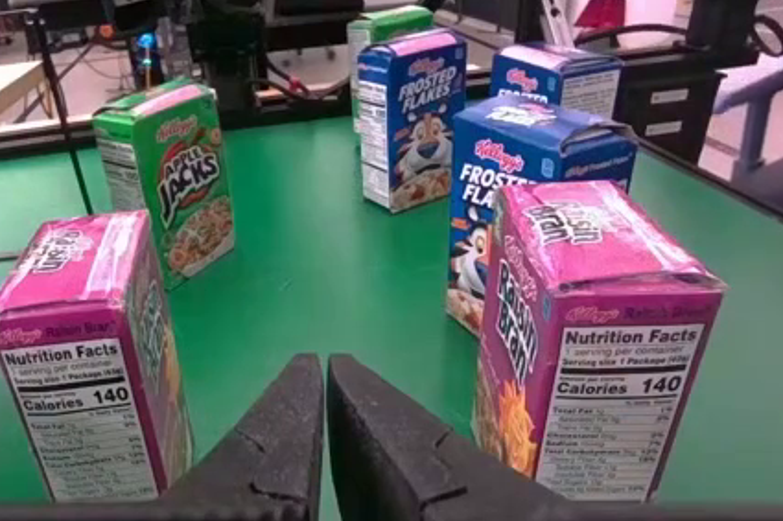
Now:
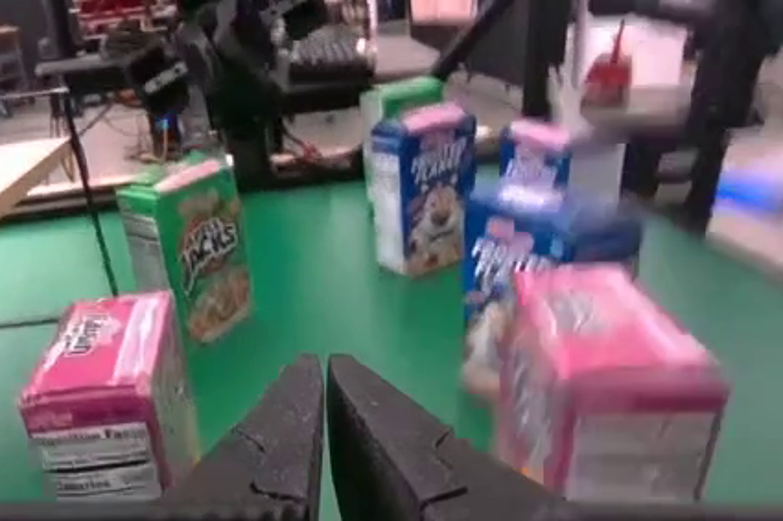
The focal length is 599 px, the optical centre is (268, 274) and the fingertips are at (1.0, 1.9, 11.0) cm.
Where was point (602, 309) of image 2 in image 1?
[592, 220]
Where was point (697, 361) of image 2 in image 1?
[689, 269]
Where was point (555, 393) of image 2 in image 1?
[541, 304]
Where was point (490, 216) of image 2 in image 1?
[479, 140]
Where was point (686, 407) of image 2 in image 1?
[675, 316]
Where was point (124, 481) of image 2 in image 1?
[97, 400]
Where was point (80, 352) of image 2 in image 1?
[49, 268]
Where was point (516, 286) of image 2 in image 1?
[504, 201]
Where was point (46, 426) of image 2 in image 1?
[14, 343]
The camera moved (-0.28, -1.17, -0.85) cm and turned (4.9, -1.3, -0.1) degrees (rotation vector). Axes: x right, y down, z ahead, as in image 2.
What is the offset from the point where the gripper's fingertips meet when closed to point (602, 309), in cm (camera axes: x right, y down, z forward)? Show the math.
Match in image 1: (592, 220)
Lens distortion: small
Without the rotation = (592, 220) rotated by (-4.9, 1.3, 0.1) degrees = (608, 272)
Parallax in y = 272 − 309 = -37 px
Pixels from centre = 272 − 274 = -2 px
Depth = (focal length × move down − pixels from centre × move ahead) ÷ parallax = (599 × (-1.17) − (-2) × (-0.85)) ÷ (-37) = (-700.83 − 1.7) ÷ (-37) = -702.53 ÷ (-37) = 19.0 cm
Right of the camera = (x − centre x) × depth ÷ focal length = (602 − 268) × 19.0 ÷ 599 = 10.6 cm
Down from the camera = (y − centre y) × depth ÷ focal length = (309 − 274) × 19.0 ÷ 599 = 1.1 cm
From the fingertips = (right, down, depth) − fingertips = (10.6, 1.1, 19.0) − (1.0, 1.9, 11.0) = (9.6, -0.8, 8.0) cm
Between the fingers? no
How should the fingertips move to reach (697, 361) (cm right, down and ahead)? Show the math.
Match in image 1: (689, 269)
Lens distortion: small
Without the rotation = (689, 269) rotated by (-4.9, 1.3, 0.1) degrees = (711, 321)
Parallax in y = 321 − 361 = -40 px
Pixels from centre = 321 − 274 = 47 px
Depth = (focal length × move down − pixels from centre × move ahead) ÷ parallax = (599 × (-1.17) − 47 × (-0.85)) ÷ (-40) = (-700.83 − (-39.95)) ÷ (-40) = -660.88 ÷ (-40) = 16.5 cm
Right of the camera ≈ 12.0 cm
Down from the camera ≈ 2.4 cm
From the fingertips = (right, down, depth) − fingertips = (12.0, 2.4, 16.5) − (1.0, 1.9, 11.0) = (11.0, 0.5, 5.5) cm
Between the fingers? no
